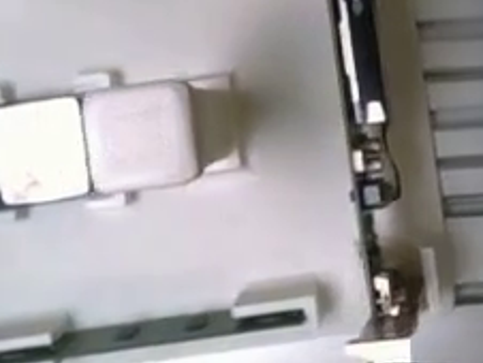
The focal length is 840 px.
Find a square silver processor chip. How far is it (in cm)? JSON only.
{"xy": [33, 148], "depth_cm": 35.5}
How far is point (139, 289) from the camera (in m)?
0.366
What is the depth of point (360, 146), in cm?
30.1
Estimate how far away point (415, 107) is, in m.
0.374
